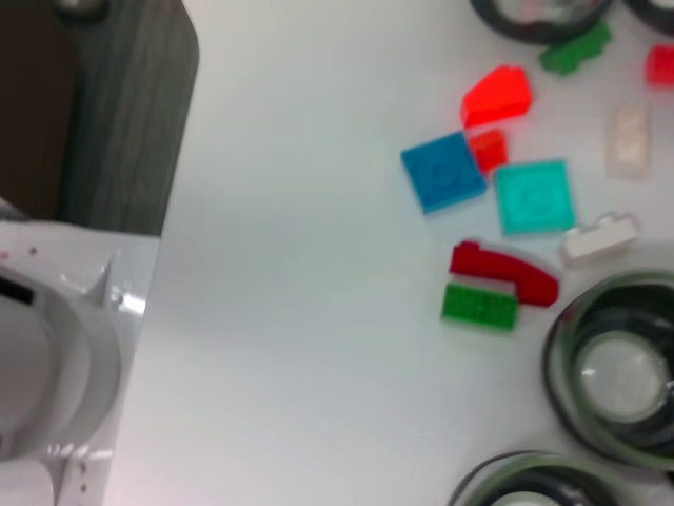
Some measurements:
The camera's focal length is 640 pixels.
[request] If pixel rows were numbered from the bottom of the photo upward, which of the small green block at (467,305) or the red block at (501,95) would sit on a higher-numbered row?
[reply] the red block
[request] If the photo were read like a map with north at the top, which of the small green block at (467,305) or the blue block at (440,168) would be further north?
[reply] the blue block
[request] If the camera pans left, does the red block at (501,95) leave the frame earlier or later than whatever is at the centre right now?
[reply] earlier
